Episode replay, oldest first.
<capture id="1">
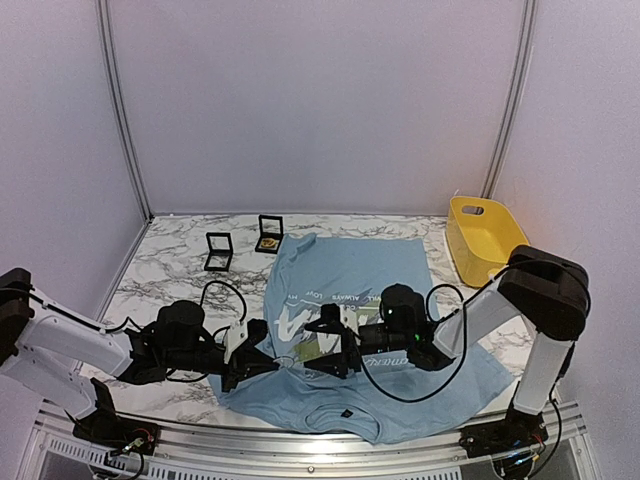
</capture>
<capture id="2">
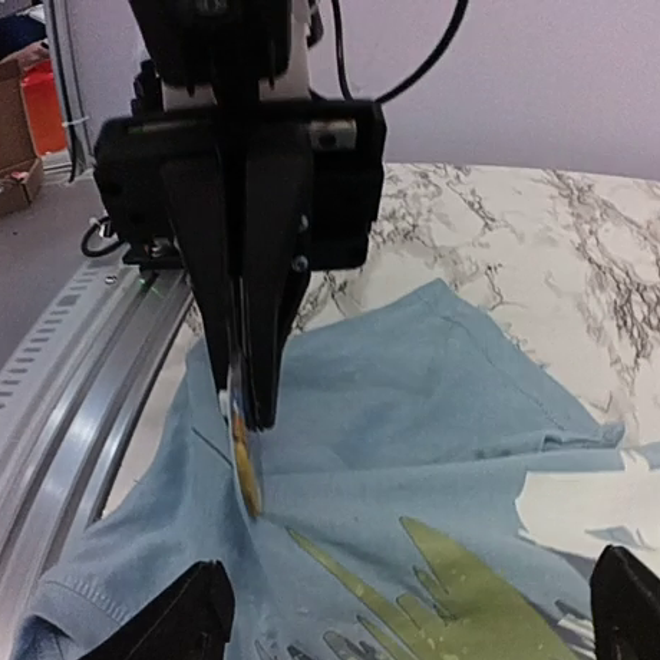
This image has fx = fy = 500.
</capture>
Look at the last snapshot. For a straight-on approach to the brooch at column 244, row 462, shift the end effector 4 cm left and 1 cm up.
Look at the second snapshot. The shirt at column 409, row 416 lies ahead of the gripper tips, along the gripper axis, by 14 cm.
